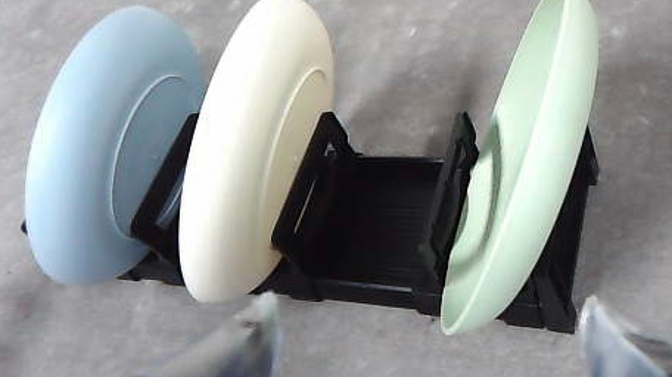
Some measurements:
**Toward which side of the frame must the blue plate @ (124,92) be moved to get to the white plate @ (268,94)? Select left or right.
(a) left (b) right**
(b)

**Does moving the gripper forward 100 millimetres result in the fingertips stopping short of the blue plate @ (124,92)?
(a) Yes (b) No**
(a)

